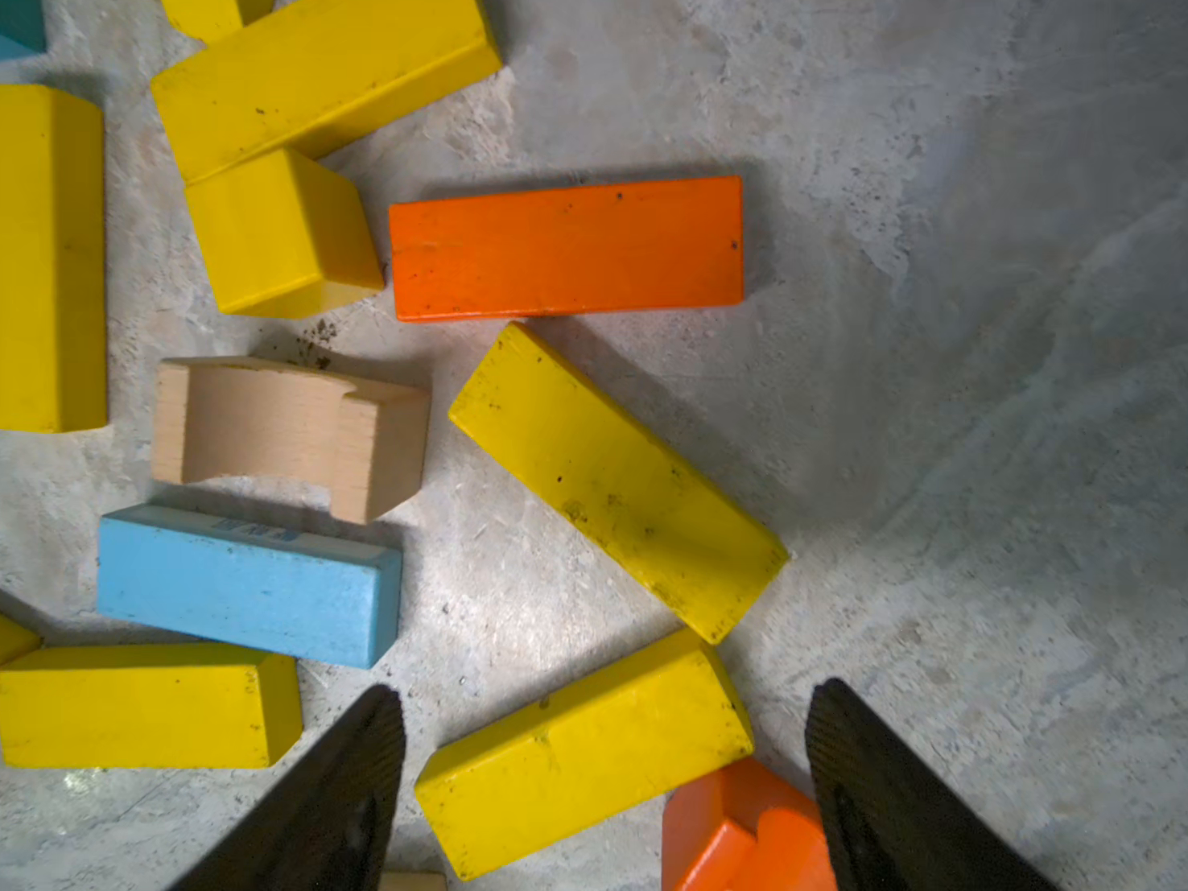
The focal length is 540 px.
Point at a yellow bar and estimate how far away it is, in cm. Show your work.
Pixel: (704, 557)
Endpoints: (479, 367), (754, 600)
Apparent span = √((754 - 479)² + (600 - 367)²) = 360 px
Real span ≈ 9.0 cm
Distance from the camera = focal length × real span / apparent span = 540 × 9.0 / 360 = 13.5 cm
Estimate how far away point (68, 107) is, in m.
0.152
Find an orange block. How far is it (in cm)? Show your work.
Pixel: (629, 245)
Endpoints: (392, 262), (743, 240)
Apparent span = √((743 - 392)² + (262 - 240)²) = 352 px
Real span ≈ 8.9 cm
Distance from the camera = focal length × real span / apparent span = 540 × 8.9 / 352 = 13.7 cm
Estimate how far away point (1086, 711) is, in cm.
14.4
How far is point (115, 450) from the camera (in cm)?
17.0
